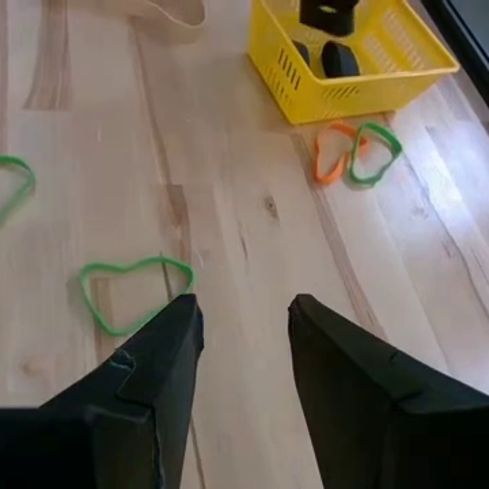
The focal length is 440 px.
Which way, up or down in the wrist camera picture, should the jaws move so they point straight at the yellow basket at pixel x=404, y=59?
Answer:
To be aimed dead at the yellow basket at pixel x=404, y=59, I should move in my camera view up.
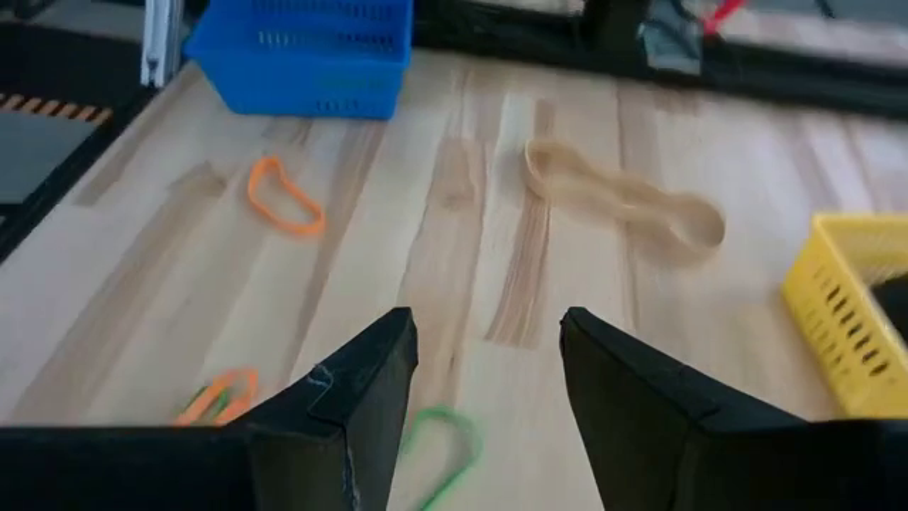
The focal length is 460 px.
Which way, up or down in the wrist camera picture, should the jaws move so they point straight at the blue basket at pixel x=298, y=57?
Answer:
To be aimed dead at the blue basket at pixel x=298, y=57, I should move in my camera view up.
